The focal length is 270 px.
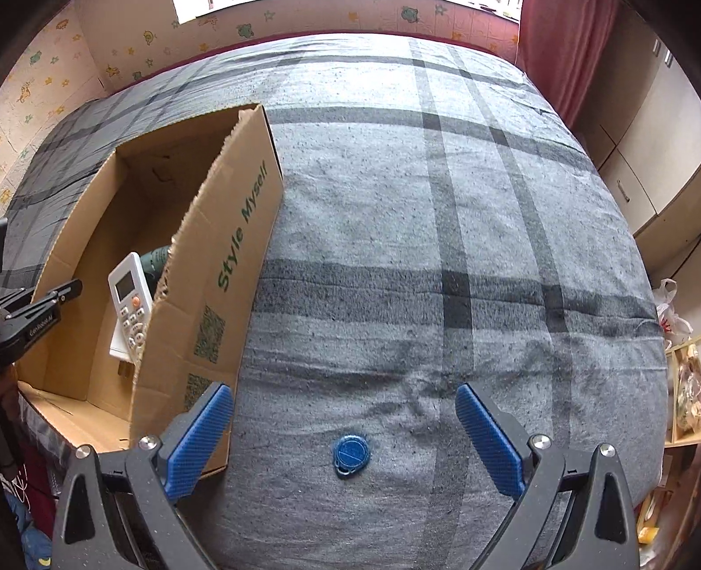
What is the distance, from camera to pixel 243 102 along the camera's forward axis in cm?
40.8

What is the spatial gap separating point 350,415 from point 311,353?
0.187 feet

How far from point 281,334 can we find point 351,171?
20.2 cm

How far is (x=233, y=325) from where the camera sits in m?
0.192

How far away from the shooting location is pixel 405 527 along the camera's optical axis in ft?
0.471

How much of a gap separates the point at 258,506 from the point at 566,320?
1.084ft

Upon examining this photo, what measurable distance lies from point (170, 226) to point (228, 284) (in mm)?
180

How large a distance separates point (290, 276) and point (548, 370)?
0.830 ft

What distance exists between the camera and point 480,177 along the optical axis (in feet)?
0.988

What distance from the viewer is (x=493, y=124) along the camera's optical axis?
0.366 metres

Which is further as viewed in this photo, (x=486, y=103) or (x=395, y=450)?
(x=486, y=103)

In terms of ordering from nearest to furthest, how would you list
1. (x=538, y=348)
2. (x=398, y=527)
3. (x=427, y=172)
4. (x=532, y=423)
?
(x=398, y=527) < (x=532, y=423) < (x=538, y=348) < (x=427, y=172)

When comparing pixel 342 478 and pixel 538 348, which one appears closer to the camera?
pixel 342 478

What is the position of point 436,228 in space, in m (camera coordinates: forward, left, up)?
(0.261, -0.086, 0.058)

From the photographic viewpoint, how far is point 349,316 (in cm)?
22.5

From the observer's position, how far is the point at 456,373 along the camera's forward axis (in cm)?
20.0

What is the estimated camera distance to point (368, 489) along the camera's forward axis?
0.161 meters

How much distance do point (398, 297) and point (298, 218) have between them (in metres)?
0.127

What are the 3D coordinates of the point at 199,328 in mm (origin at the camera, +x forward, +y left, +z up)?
(146, 91, -25)

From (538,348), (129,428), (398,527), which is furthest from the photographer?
(538,348)

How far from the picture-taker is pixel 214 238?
0.160 metres

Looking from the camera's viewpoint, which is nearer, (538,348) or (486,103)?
(538,348)

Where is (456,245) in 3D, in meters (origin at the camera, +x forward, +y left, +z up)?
(0.252, -0.103, 0.039)
